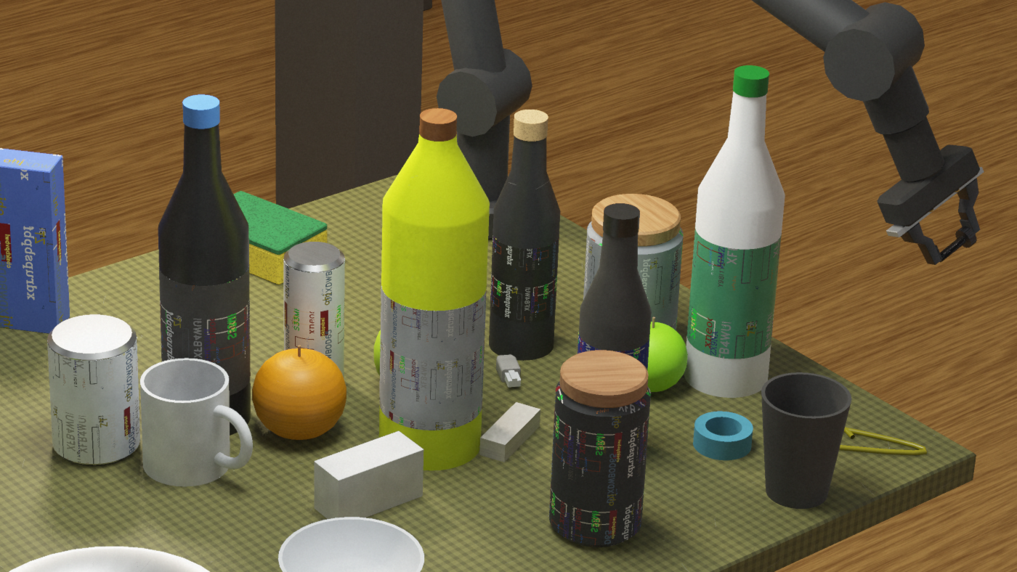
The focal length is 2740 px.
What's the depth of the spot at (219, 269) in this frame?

About 228 cm

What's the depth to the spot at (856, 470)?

About 235 cm

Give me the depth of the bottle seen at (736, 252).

About 238 cm

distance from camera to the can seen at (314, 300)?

About 237 cm

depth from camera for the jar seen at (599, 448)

About 218 cm

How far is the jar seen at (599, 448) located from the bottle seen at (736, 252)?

About 29 cm

